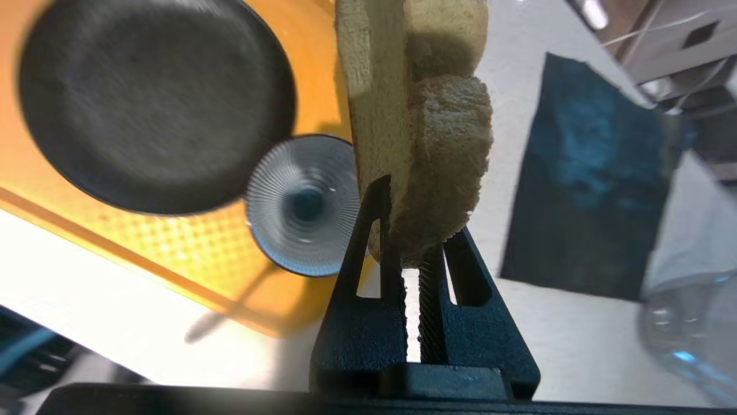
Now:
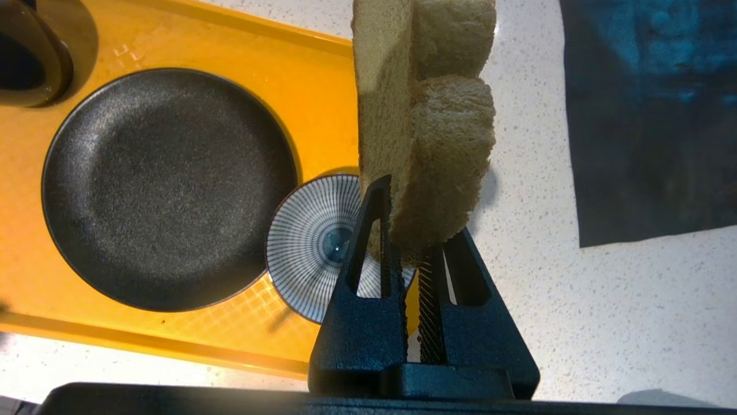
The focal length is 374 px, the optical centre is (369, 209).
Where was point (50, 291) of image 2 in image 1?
out of view
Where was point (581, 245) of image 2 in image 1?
[500, 276]
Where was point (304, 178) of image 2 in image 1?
[298, 129]
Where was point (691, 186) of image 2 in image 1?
[587, 257]
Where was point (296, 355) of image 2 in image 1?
[228, 294]
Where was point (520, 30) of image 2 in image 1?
[509, 88]
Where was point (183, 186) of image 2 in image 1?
[180, 95]
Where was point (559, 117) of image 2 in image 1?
[515, 168]
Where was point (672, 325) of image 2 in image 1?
[542, 361]
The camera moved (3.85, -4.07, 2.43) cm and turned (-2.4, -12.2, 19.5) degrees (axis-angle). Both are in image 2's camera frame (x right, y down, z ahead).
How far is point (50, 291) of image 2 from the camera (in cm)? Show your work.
Match in image 1: out of view, so can't triangulate
Estimated depth ≈ 30.7 cm
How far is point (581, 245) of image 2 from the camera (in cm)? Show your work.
Match in image 1: (500, 276)
Lens distortion: small
Without the rotation = (500, 276) rotated by (2.4, 12.2, -19.5) degrees = (610, 200)
Disparity in y = 200 - 245 = -45 px
Pixels from centre = 200 - 209 = -9 px
Depth = (focal length * move down - pixels from centre * move ahead) / disparity = (374 * (-4.07) - (-9) * 2.43) / (-45) = (-1522.18 - (-21.87)) / (-45) = -1500.31 / (-45) = 33.3 cm
